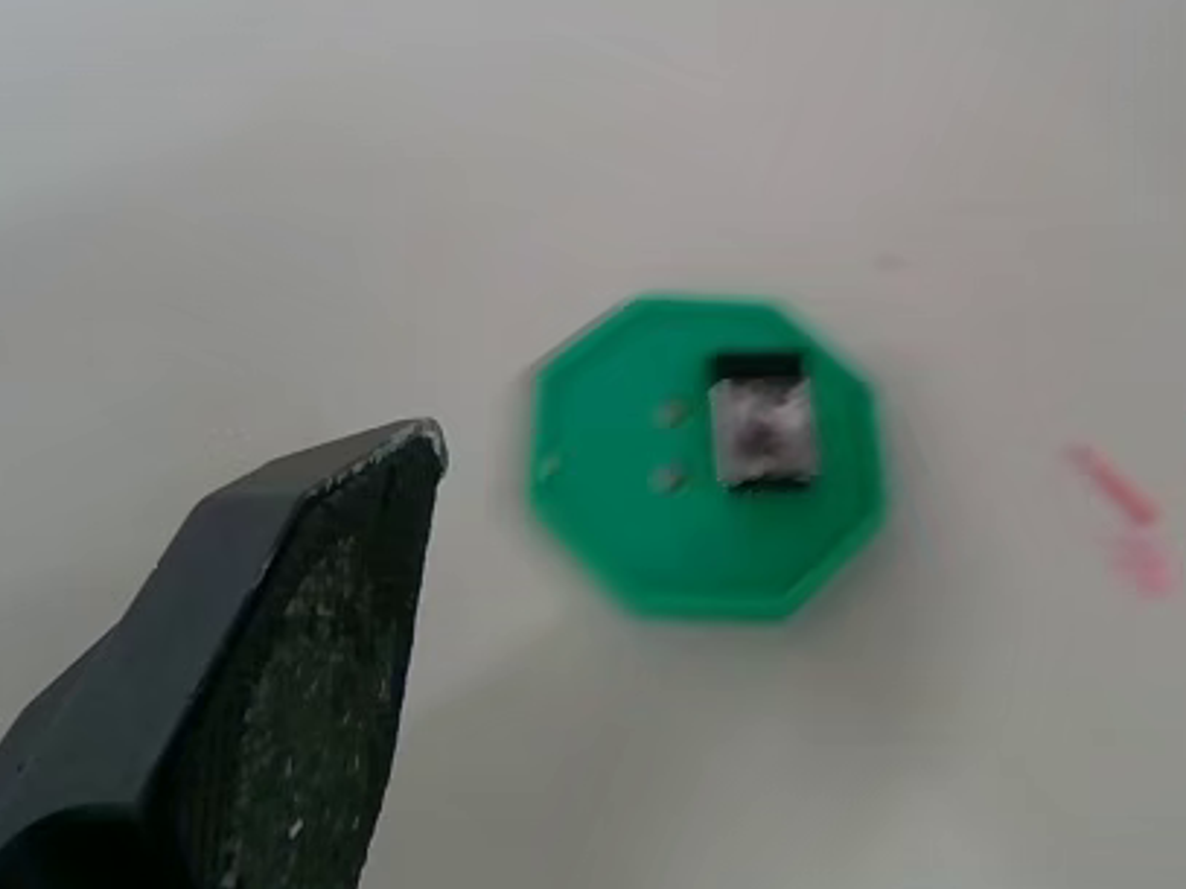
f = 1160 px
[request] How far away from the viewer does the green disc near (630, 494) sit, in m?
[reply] 0.14 m
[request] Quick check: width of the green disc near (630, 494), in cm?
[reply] 4 cm
